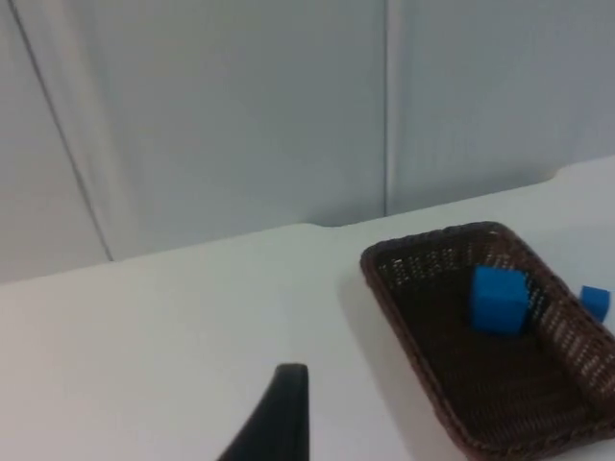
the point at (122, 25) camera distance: 62 cm.
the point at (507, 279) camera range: 63 cm.
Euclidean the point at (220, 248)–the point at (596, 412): 49 cm.
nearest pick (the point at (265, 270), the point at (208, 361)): The point at (208, 361).
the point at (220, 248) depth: 81 cm.
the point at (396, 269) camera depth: 69 cm.
